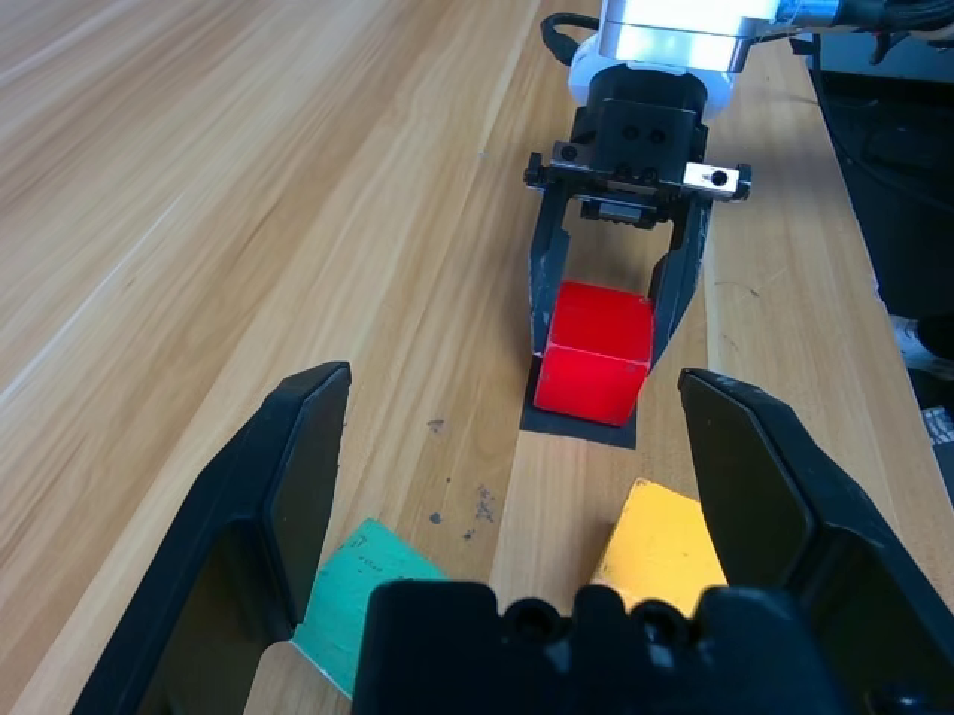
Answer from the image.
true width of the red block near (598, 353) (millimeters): 40
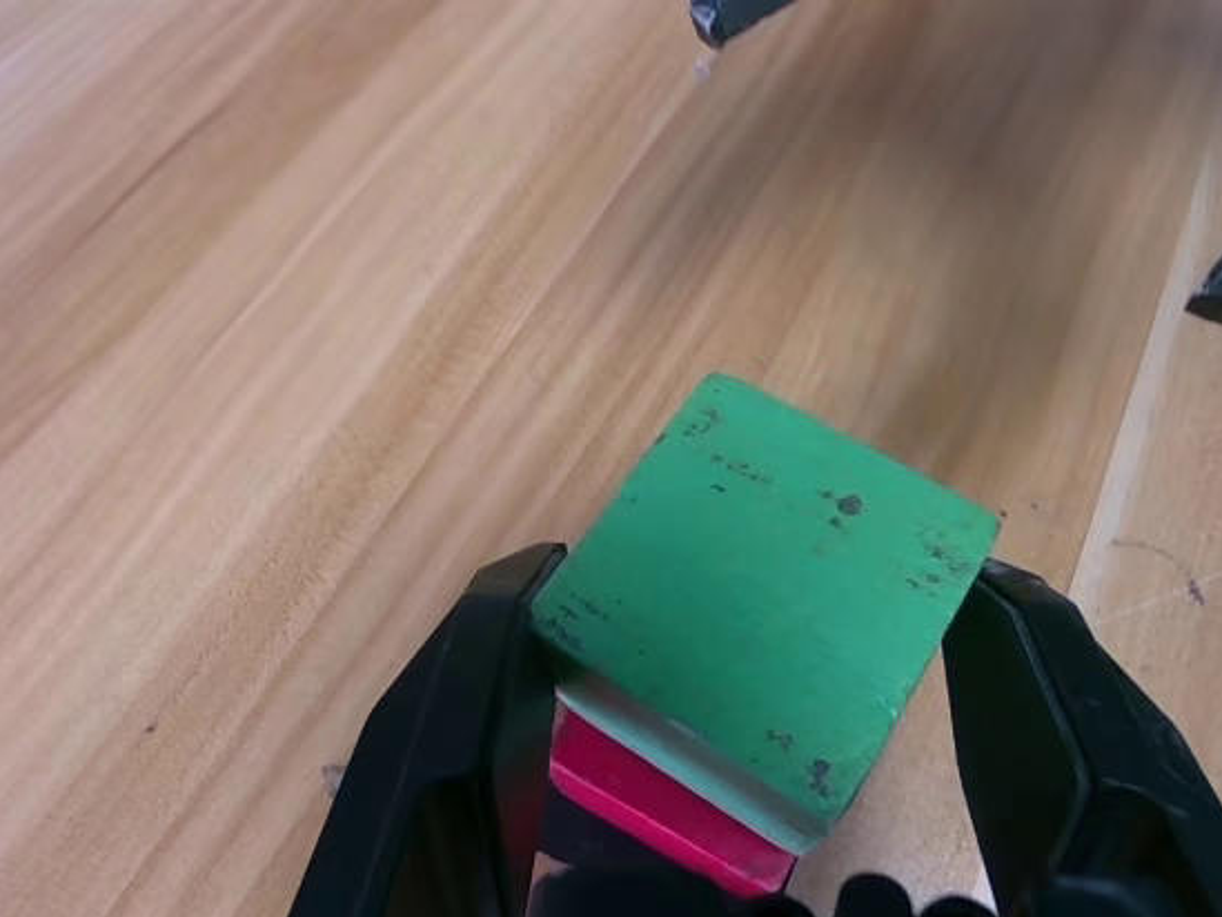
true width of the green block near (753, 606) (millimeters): 39
